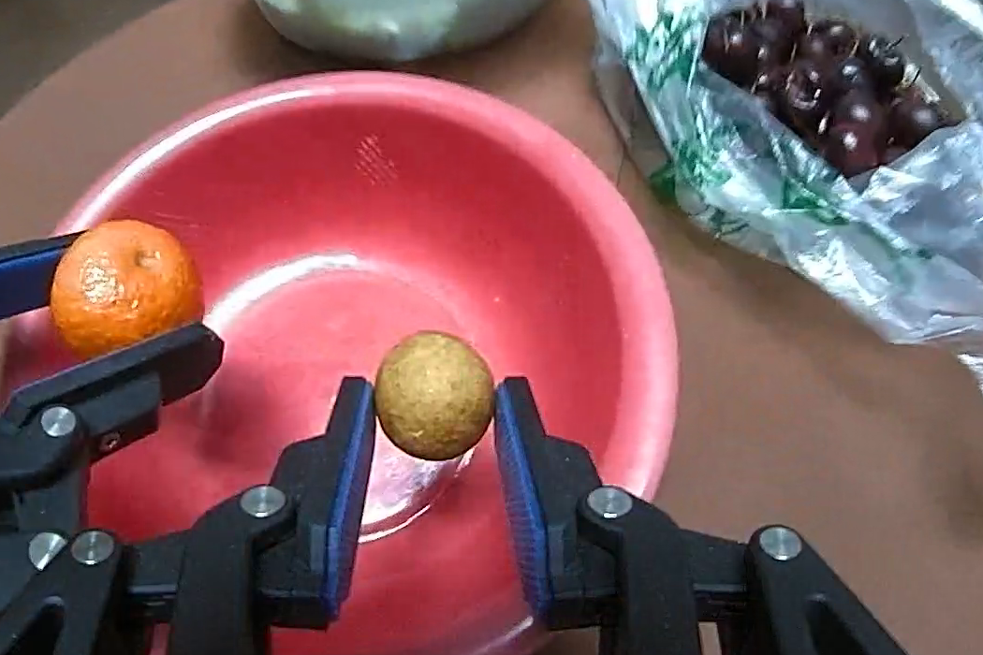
more distant of the brown fruit at pixel 432,392 / the red bowl = the red bowl
the brown fruit at pixel 432,392 width estimate = 0.024 m
distance from camera to the orange at pixel 125,282 = 0.119 m
